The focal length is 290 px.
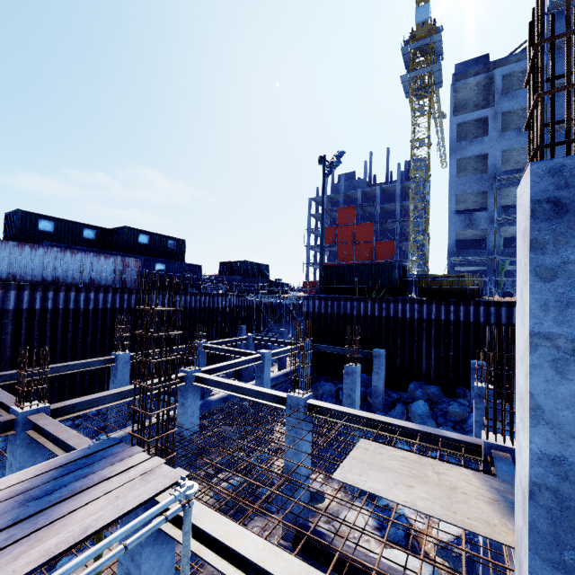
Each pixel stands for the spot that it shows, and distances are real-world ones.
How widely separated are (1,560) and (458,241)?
1750 inches

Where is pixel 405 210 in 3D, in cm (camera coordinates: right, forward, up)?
(2554, 6216, 1661)

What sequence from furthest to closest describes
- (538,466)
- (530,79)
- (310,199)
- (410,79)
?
1. (310,199)
2. (410,79)
3. (530,79)
4. (538,466)

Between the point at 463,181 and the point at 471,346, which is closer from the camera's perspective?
the point at 471,346

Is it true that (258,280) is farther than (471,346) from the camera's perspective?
Yes

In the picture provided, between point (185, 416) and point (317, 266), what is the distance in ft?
193

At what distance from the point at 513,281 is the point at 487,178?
13431 millimetres

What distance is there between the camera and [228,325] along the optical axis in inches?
1283

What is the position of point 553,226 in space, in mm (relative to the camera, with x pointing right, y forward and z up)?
(1886, 2035, 429)

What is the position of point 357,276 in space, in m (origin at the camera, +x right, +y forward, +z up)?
(5.34, 22.05, 0.86)

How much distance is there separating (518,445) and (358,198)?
212 feet

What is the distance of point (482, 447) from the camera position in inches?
255

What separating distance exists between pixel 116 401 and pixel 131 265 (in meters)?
14.9

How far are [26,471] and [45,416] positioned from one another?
5.60 m

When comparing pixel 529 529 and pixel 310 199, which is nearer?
pixel 529 529

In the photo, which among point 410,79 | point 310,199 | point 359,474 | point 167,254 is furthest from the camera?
point 310,199

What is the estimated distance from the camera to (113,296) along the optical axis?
1812 centimetres

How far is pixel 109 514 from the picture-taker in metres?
2.27

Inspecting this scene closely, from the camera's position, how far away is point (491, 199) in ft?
97.8

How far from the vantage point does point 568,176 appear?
201 centimetres

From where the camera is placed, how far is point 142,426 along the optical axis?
187 inches

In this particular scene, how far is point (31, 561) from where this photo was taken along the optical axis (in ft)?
6.09

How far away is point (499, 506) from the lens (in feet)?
14.3
